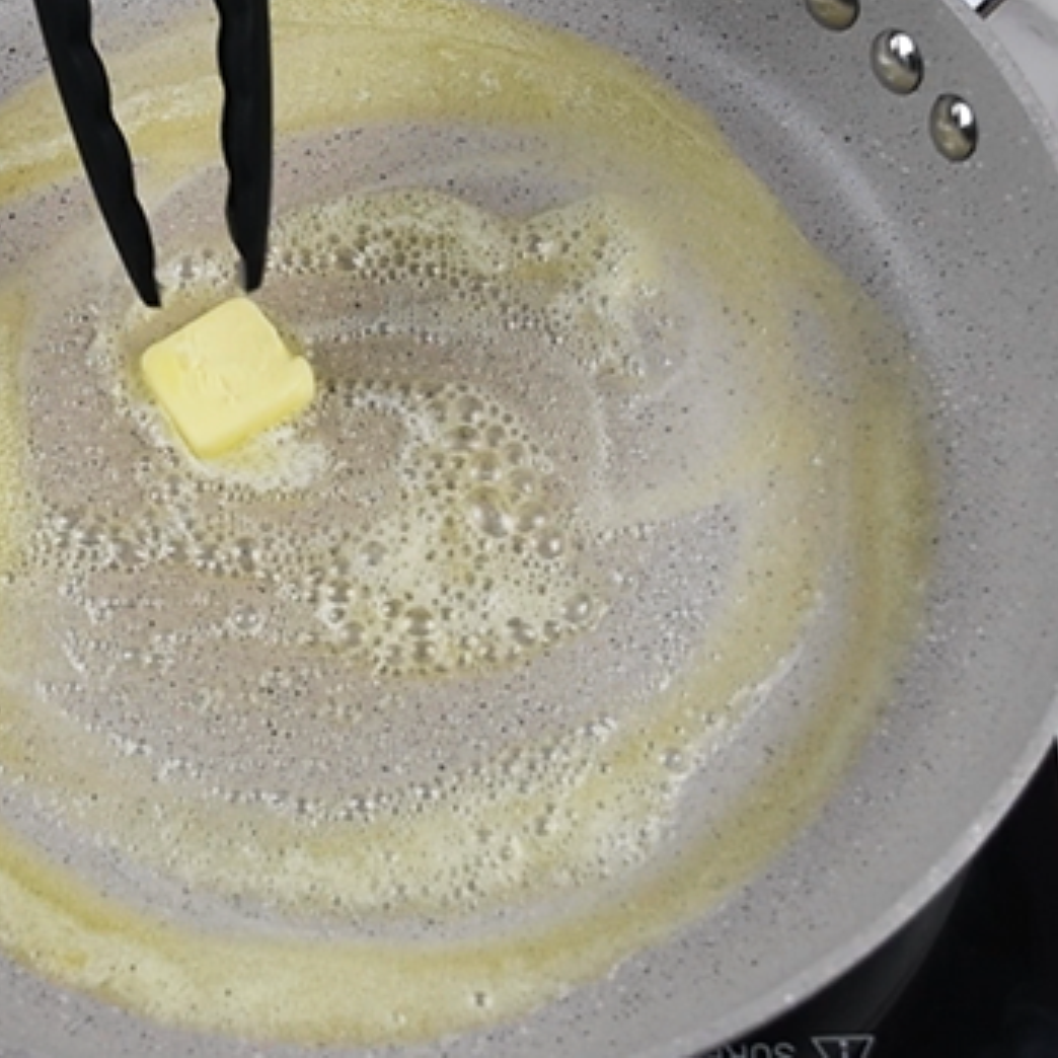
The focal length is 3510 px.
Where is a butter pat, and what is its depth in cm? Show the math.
Location: (226, 378)
Opposite edges: (147, 384), (311, 369)
Size in the image = sqrt((311 - 147)^2 + (384 - 369)^2) = 165 px
True size ≈ 3.3 cm
Distance = focal length * true size / size in the image = 3510 * 3.3 / 165 = 70.2 cm
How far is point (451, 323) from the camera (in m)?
0.72
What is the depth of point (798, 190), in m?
0.74
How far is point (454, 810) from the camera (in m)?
0.66
